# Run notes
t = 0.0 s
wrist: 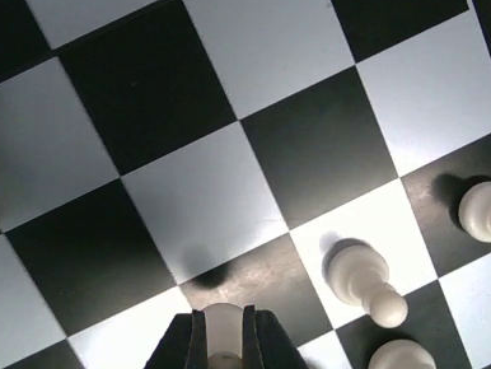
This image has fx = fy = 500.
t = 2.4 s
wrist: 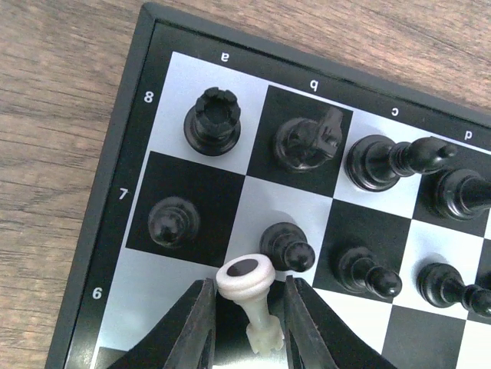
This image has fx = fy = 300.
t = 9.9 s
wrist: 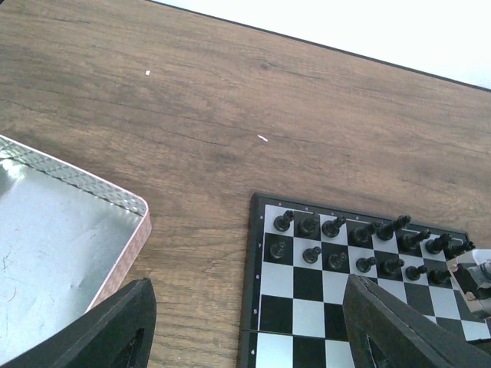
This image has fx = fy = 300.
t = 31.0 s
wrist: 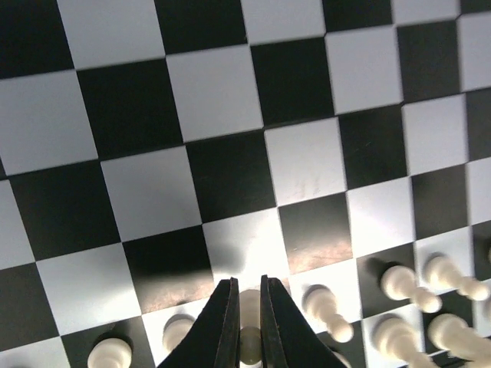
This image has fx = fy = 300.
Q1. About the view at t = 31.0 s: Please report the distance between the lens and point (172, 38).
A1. The camera is 10.9 centimetres from point (172, 38).

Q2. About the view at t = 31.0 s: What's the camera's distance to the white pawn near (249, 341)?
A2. Its depth is about 8.4 centimetres.

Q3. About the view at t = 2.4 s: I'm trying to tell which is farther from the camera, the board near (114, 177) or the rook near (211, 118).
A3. The farther one is the board.

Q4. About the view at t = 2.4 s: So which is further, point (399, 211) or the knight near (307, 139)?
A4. Point (399, 211), it's more distant.

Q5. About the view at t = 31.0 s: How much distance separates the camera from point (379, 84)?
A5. About 12.7 centimetres from the camera.

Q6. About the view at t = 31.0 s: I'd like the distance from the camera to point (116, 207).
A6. About 11.4 centimetres from the camera.

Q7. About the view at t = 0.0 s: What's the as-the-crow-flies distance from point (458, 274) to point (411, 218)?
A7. Estimated: 2.2 centimetres.

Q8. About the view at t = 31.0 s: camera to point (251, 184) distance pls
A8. Depth: 12.2 centimetres.

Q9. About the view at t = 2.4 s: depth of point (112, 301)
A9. 9.4 centimetres, roughly.

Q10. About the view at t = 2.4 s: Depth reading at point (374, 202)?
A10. Point (374, 202) sits about 10.7 centimetres away.

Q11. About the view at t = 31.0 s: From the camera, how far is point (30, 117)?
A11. The camera is 10.4 centimetres from point (30, 117).

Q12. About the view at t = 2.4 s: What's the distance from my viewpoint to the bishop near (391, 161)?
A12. It's 8.7 centimetres away.

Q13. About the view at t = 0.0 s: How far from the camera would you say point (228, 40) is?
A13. Around 11.5 centimetres.

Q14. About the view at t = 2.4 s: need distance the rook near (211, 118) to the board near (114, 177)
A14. It comes to 4.1 centimetres.

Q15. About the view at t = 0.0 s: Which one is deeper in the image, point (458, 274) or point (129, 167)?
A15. Point (458, 274) is the more distant one.

